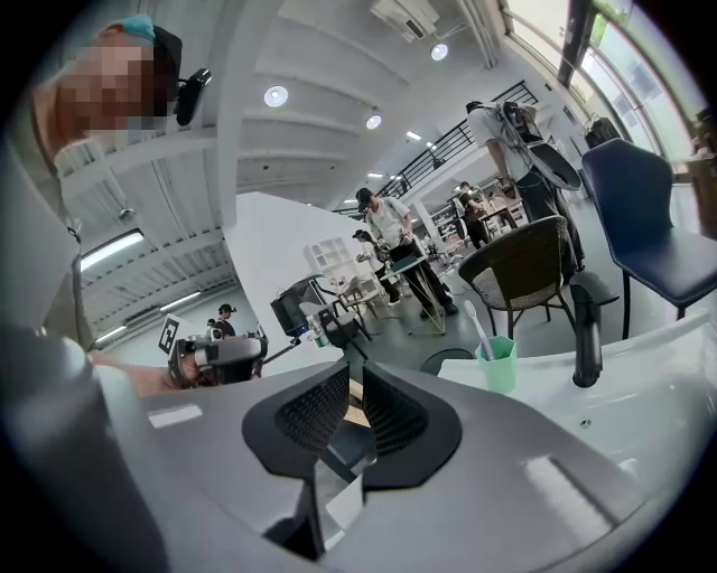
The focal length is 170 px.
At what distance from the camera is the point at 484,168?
4.034 meters

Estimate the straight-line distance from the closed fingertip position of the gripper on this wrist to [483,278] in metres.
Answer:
0.764

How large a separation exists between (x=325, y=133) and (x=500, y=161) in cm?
585.7

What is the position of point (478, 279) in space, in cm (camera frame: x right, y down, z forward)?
(52.9, -0.5, 66.6)

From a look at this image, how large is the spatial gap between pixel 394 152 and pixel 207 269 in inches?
298.16

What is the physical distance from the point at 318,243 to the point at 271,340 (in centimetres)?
223.2

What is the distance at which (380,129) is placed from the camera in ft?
15.664

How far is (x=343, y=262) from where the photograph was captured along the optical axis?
381.6 centimetres

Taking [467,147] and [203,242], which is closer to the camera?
[203,242]

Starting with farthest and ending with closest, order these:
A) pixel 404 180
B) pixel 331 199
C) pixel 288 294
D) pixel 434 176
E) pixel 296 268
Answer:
pixel 331 199 → pixel 404 180 → pixel 434 176 → pixel 296 268 → pixel 288 294

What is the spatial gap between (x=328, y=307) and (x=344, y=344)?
0.531 metres

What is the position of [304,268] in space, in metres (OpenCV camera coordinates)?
(-1.069, -0.239, 3.166)

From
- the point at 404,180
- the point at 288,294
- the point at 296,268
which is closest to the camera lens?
the point at 288,294

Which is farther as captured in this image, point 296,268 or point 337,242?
point 337,242

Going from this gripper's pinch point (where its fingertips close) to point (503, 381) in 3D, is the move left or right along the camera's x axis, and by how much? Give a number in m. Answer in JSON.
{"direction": "right", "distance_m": 0.247}

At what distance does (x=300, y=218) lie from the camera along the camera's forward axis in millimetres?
3543

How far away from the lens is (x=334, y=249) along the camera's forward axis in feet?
12.475

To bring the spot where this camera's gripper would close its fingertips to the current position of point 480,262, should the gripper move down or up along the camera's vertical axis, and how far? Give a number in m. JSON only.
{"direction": "up", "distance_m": 0.121}

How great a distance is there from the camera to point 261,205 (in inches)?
120.81

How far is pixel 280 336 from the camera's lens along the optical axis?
2304 mm

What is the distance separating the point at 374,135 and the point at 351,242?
14.533ft

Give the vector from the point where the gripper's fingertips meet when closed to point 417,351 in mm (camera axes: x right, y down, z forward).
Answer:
(470, 526, 1169)

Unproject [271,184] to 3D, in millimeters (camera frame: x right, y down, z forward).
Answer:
(-3193, -3496, 5279)

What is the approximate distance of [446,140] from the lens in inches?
164.71

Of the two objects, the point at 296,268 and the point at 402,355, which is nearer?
the point at 402,355

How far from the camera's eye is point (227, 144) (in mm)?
1027

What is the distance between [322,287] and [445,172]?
4.958 metres
